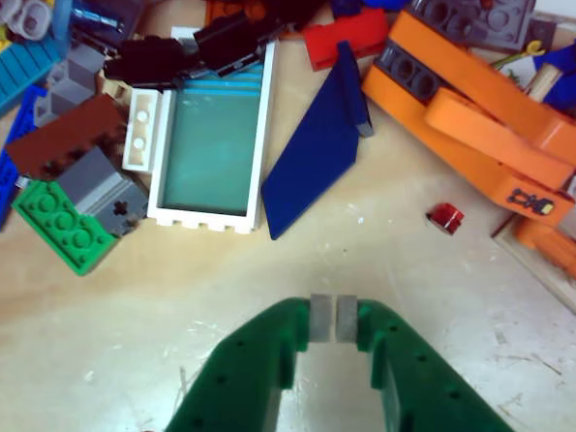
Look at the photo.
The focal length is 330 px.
what is distance between pixel (230, 321) and pixel (288, 103)
[metres] Digits only.

0.08

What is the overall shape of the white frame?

Rectangular

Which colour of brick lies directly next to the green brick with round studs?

A grey brick

Along the viewing direction, how far away is the teal pane at (208, 145) (metres)? Digits only.

0.12

Need depth of the green brick at (63, 224) from the camera. [metres] Digits only.

0.12

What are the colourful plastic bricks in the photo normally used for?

They are normally joined together to build toy models.

Let me know the depth of pixel (230, 321). [metres] Digits only.

0.11

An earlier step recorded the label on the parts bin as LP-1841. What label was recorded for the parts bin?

LP-1841

